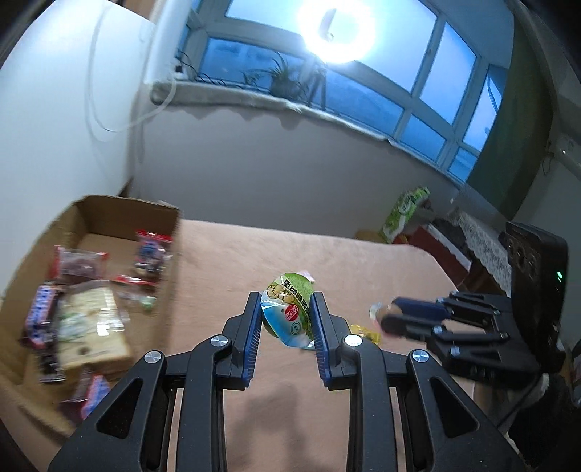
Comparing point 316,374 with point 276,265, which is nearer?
point 316,374

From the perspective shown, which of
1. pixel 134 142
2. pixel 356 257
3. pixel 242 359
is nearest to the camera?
pixel 242 359

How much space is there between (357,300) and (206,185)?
0.626 meters

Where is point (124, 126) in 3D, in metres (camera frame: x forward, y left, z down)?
(0.440, 0.456, -0.324)

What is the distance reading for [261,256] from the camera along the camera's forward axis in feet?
1.056

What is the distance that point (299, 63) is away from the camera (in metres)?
1.077

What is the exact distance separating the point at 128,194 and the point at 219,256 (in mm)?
614

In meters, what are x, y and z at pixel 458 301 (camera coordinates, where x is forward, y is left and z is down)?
(0.163, -0.166, 0.058)

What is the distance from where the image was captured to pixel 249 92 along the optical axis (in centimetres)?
55.8

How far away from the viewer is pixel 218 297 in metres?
0.245

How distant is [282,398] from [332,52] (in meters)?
0.902

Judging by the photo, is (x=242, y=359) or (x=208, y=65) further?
(x=208, y=65)

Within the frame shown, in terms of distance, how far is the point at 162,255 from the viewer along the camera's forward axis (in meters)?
0.228

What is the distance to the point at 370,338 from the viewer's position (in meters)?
0.252

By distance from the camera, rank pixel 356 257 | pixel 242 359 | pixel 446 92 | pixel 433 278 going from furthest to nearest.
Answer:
pixel 446 92 → pixel 433 278 → pixel 356 257 → pixel 242 359

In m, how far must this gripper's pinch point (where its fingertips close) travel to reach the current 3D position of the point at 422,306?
0.129

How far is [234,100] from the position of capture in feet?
1.836

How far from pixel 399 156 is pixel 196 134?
0.781 meters

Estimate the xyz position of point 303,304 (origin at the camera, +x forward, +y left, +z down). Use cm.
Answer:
(11.5, -0.9, 3.4)

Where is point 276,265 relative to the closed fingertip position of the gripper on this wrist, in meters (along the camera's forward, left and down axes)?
(0.187, 0.015, 0.000)

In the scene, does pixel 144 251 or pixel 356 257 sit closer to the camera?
pixel 144 251

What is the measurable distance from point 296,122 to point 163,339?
2.262 feet

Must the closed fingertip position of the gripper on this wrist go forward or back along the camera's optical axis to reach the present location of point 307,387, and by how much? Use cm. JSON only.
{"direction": "forward", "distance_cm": 5.9}

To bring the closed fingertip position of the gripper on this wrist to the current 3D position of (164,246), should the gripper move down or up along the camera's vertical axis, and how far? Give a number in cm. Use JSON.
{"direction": "up", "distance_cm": 2.8}

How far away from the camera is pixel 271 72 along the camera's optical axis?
0.963 m

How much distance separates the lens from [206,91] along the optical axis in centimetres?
51.8

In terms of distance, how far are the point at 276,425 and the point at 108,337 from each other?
0.532 feet
